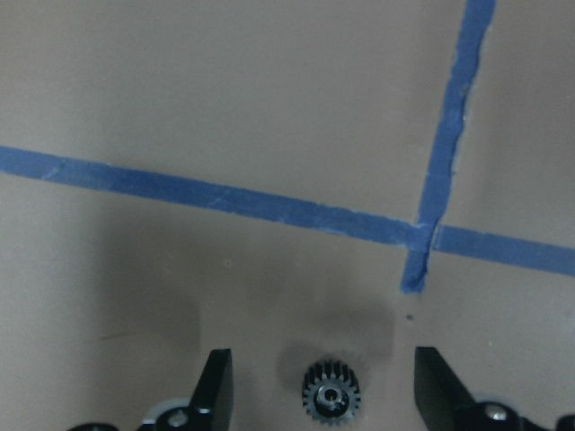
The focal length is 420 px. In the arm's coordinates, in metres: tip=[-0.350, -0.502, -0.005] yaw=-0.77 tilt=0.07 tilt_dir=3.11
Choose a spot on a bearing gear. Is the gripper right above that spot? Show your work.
Bearing gear: at (330, 394)
Where the gripper would land: (322, 366)
Error right in the image: about 0.004 m
Error up in the image: about -0.011 m
Image right, in the arm's axes = (cos(yaw), sin(yaw)) = (cos(-0.77), sin(-0.77)) = (0.718, -0.696)
Image up, in the arm's axes = (-sin(yaw), cos(yaw)) = (0.696, 0.718)
Move = error right * image right + error up * image up = 0.004 * (0.718, -0.696) + (-0.011) * (0.696, 0.718) = (-0.005, -0.011) m
Goal = tip + move = (-0.350, -0.502) + (-0.005, -0.011) = (-0.355, -0.513) m
Length of the move = sqrt((-0.005)^2 + (-0.011)^2) = 0.012 m
Lined up (within 0.02 m)? 0.012 < 0.02, so yes
